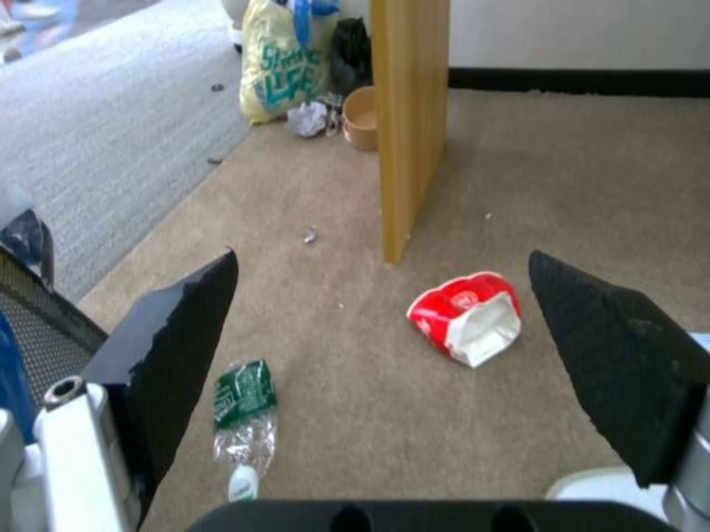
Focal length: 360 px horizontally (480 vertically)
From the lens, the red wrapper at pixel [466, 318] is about 45.8 centimetres away.
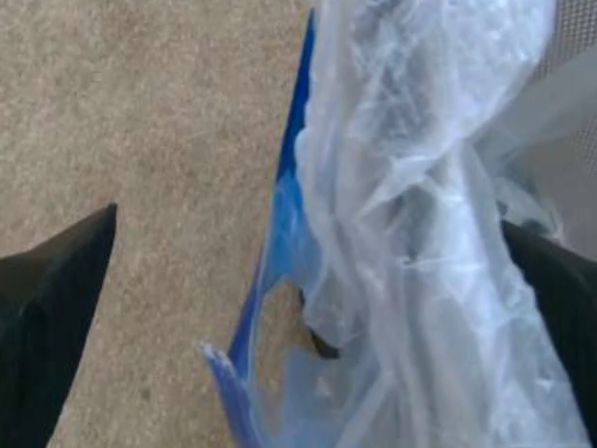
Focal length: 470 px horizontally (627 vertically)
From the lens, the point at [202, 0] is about 37.2 centimetres away.
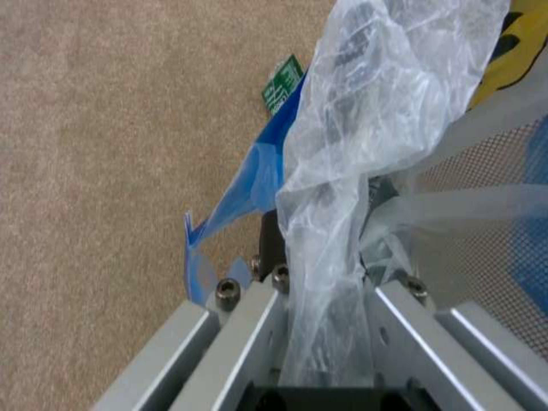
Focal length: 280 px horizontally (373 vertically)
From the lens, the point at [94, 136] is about 37.7 centimetres away.
